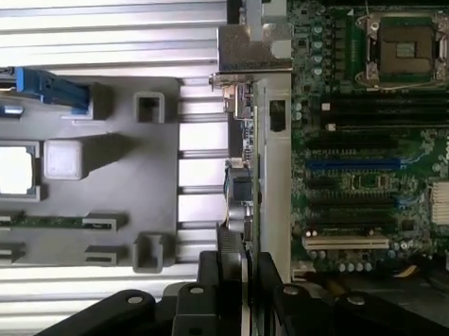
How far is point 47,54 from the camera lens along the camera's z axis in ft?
1.273

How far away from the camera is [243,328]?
5.20 inches

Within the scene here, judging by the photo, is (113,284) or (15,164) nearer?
(15,164)

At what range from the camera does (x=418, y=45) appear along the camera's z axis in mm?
376

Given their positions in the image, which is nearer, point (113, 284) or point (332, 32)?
point (332, 32)

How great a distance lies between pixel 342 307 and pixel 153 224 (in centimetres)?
32.4

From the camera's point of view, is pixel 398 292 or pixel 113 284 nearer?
pixel 398 292

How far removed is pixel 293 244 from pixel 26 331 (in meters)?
0.319

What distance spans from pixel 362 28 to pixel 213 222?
256mm

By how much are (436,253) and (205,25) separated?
0.345m

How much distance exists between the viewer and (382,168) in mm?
389

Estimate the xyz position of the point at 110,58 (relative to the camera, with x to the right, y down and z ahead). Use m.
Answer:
(-0.124, -0.119, 0.391)

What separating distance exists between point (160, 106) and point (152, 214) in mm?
122

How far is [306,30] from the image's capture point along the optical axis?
373 millimetres

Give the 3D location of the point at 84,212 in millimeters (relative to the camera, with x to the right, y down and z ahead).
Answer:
(-152, 49, 400)

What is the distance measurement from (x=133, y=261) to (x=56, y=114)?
176mm

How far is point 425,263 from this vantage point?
358mm

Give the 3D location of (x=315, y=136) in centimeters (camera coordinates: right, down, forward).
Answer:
(9.3, -3.3, 38.7)

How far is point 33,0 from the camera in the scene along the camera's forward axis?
0.380 metres

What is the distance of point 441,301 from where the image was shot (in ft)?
1.176

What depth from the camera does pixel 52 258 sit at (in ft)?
1.309
